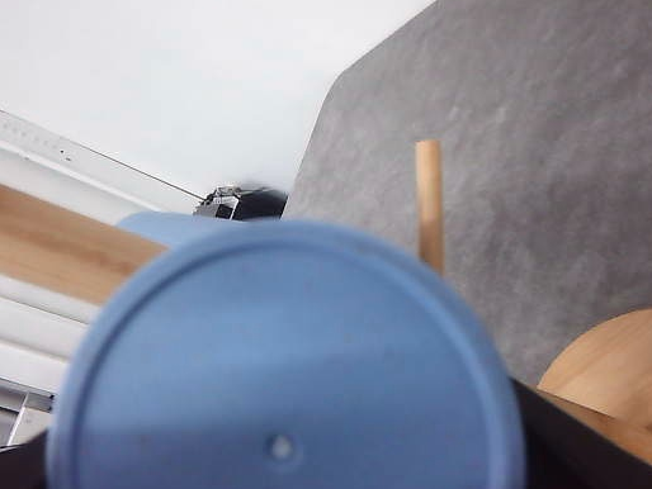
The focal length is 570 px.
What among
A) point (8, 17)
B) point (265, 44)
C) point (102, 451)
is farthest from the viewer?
point (8, 17)

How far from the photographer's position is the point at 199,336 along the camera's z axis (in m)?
0.080

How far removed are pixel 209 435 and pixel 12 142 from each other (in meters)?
1.850

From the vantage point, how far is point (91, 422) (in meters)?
0.078

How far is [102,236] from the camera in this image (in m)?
0.175

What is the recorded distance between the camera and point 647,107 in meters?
0.359

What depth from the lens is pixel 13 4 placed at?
0.982 m

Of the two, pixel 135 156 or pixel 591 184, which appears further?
pixel 135 156

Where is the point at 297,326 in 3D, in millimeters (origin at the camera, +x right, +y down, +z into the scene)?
(-4, 12, 80)

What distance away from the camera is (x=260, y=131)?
1.147m

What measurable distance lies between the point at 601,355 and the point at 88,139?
1.436 m

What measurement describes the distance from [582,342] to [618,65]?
0.200m

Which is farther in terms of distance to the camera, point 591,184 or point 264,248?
point 591,184

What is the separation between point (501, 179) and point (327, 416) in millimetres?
413

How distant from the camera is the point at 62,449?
3.01 inches

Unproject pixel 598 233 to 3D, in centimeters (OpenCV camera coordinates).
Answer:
(16.5, -0.7, 35.4)

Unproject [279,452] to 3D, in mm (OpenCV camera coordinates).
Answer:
(-6, 29, 79)

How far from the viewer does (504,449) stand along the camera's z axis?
79 millimetres

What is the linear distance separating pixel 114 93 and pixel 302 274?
1.226 m

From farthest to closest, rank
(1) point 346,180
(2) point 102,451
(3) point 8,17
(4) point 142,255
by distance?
(3) point 8,17
(1) point 346,180
(4) point 142,255
(2) point 102,451

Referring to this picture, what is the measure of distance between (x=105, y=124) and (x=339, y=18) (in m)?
0.780

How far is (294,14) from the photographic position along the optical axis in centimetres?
79.8

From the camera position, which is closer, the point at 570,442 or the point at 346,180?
the point at 570,442
